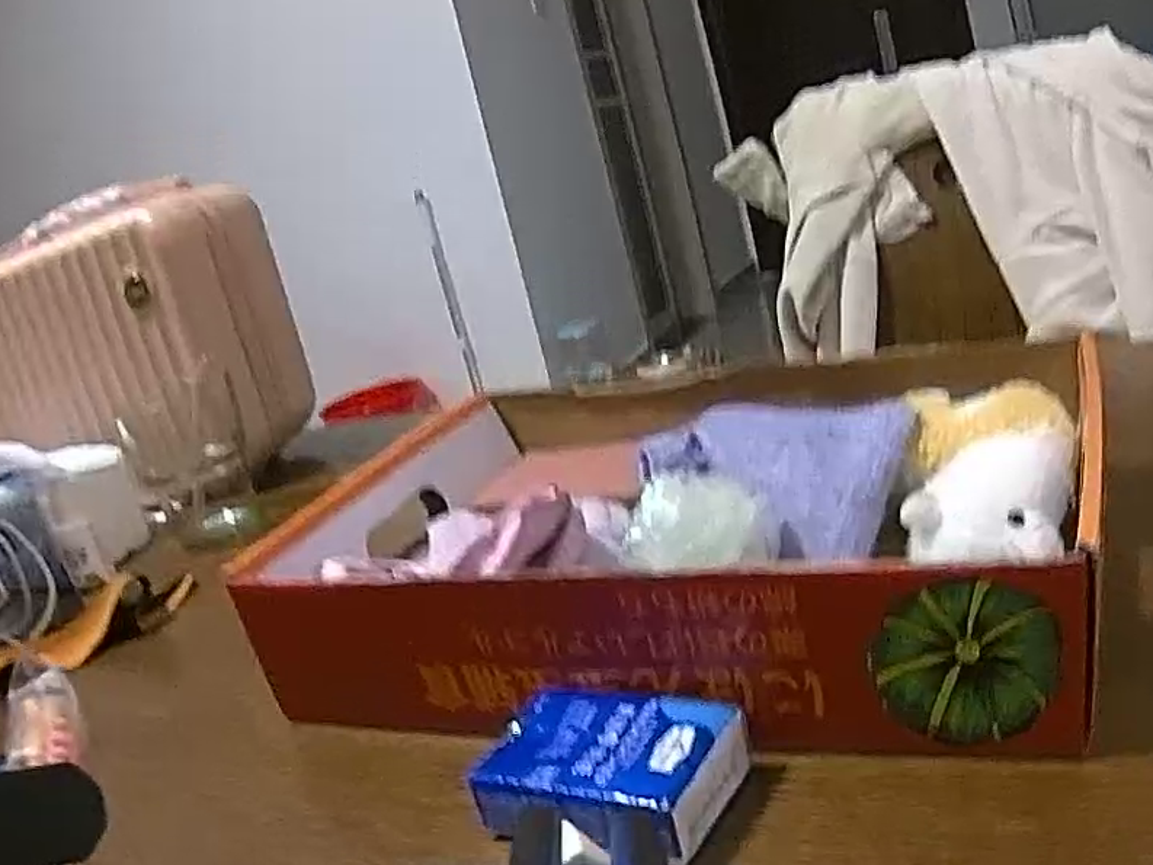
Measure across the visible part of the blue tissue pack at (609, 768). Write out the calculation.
Real span ≈ 8.2 cm
Edges: (489, 750), (740, 788)
Span in the image = √((740 - 489)² + (788 - 750)²) = 254 px
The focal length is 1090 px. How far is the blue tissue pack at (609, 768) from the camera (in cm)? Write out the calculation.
Depth = focal length · real span / span in the image = 1090 · 8.2 / 254 = 35.2 cm
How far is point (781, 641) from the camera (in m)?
0.329
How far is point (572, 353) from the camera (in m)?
3.284
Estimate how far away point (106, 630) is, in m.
0.609
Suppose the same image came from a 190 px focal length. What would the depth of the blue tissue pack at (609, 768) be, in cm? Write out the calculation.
Depth = focal length · real span / span in the image = 190 · 8.2 / 254 = 6.1 cm
